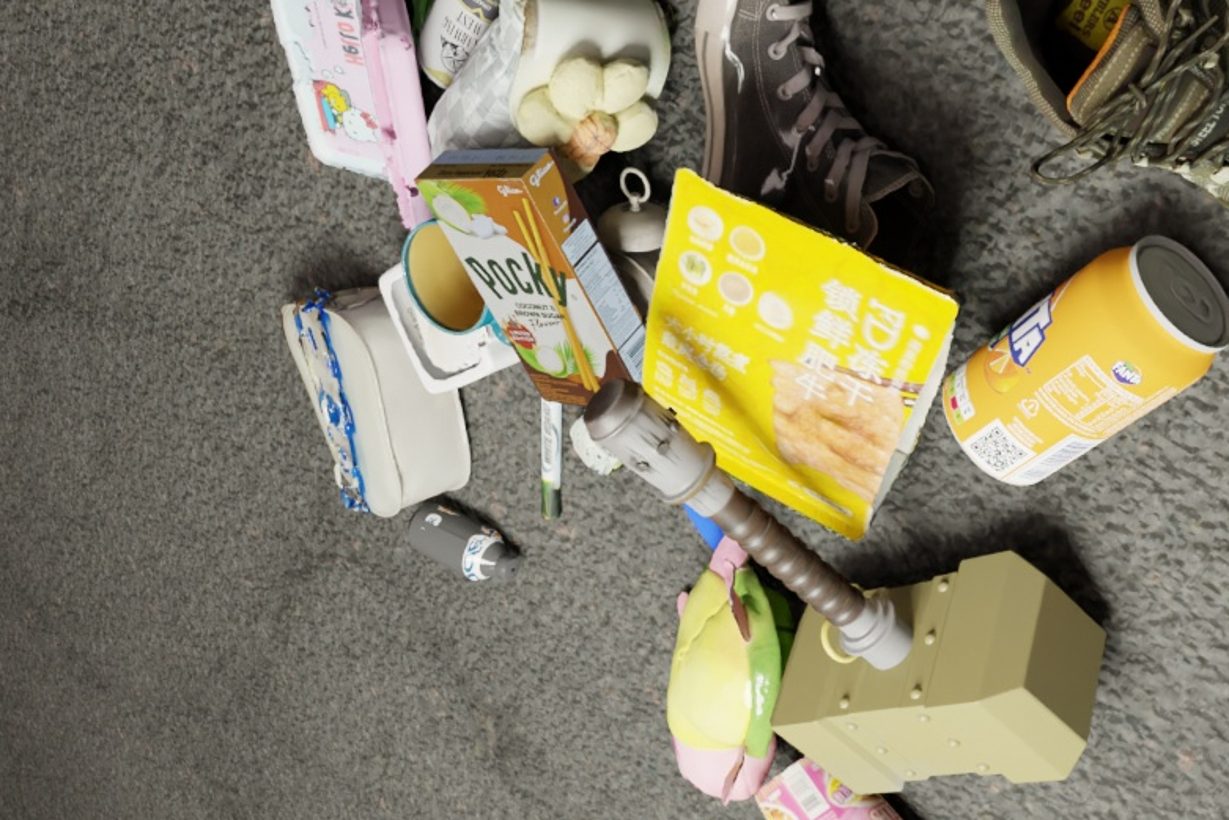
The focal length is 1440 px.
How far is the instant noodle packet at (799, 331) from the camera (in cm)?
81.1
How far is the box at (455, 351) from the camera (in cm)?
109.5
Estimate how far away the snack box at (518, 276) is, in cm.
91.9
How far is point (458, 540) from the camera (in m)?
1.189
